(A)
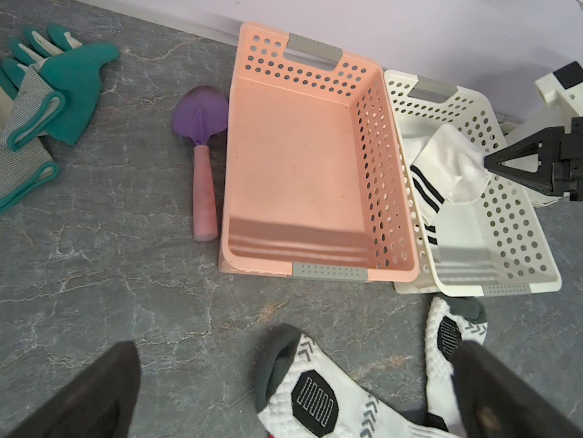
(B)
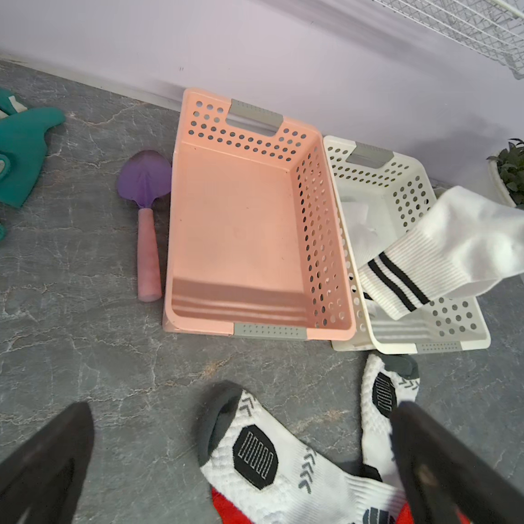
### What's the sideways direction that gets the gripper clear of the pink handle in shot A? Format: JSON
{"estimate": "right"}

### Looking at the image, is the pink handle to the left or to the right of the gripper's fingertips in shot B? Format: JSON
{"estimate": "left"}

